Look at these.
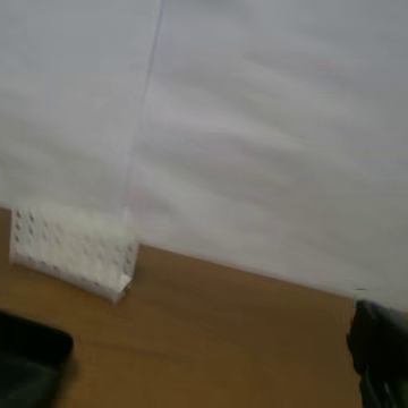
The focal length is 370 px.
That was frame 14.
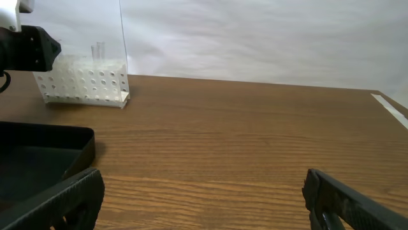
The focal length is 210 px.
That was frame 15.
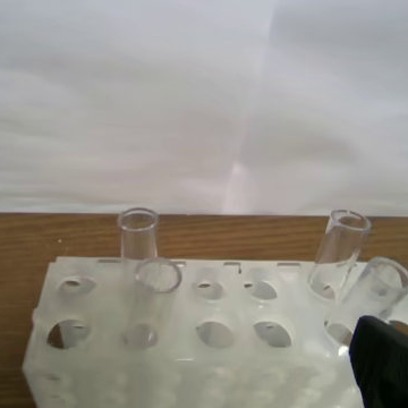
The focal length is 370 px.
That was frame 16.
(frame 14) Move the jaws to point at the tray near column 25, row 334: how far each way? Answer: 14.8 centimeters left, 21.2 centimeters down.
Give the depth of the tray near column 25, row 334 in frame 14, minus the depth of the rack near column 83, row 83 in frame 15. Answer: -7.8 centimeters.
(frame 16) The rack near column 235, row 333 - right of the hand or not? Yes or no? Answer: Yes.
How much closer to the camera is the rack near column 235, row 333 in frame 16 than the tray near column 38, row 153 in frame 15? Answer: 16.5 centimeters.
